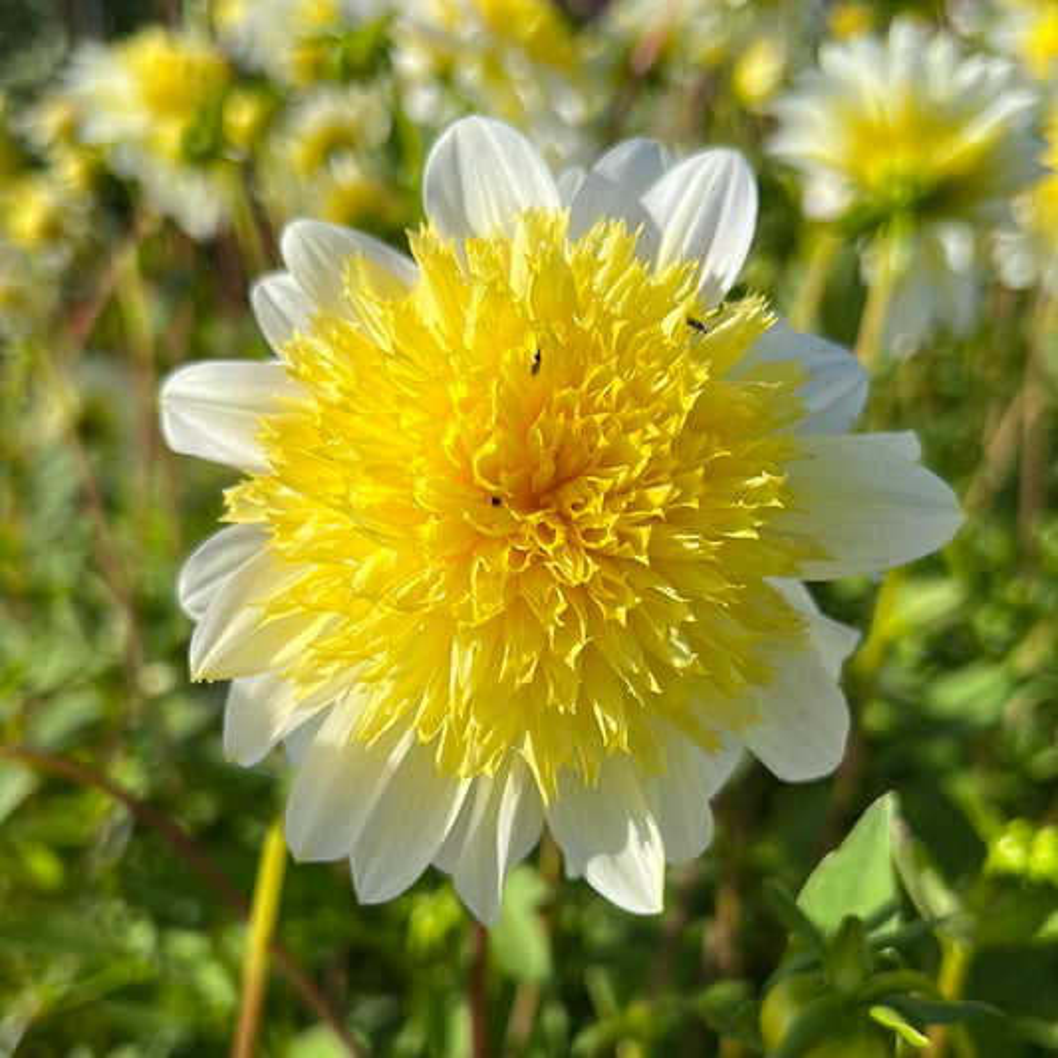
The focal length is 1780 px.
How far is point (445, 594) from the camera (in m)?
0.218
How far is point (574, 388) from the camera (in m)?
0.222
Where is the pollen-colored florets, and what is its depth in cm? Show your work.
Pixel: (532, 499)
Opposite edges: (429, 229), (612, 753)
Apparent size = √((612 - 429)² + (753 - 229)²) = 555 px
Actual size ≈ 6.9 cm
Depth = focal length · actual size / apparent size = 1780 · 6.9 / 555 = 22.1 cm
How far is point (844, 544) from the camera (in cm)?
22.5
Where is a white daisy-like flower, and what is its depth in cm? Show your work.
Pixel: (536, 523)
Opposite edges: (388, 898), (661, 147)
Apparent size = √((661 - 388)² + (898 - 147)²) = 799 px
Actual size ≈ 10.0 cm
Depth = focal length · actual size / apparent size = 1780 · 10.0 / 799 = 22.3 cm
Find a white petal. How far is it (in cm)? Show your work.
Pixel: (868, 503)
Opposite edges: (794, 489), (961, 521)
Apparent size = √((961 - 794)² + (521 - 489)²) = 170 px
Actual size ≈ 2.1 cm
Depth = focal length · actual size / apparent size = 1780 · 2.1 / 170 = 22.0 cm
